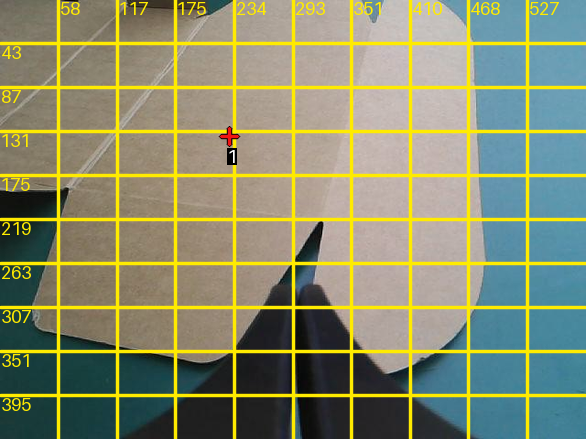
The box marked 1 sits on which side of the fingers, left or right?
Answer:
Left
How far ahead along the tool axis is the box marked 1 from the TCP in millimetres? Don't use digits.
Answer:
Two hundred forty-nine millimetres
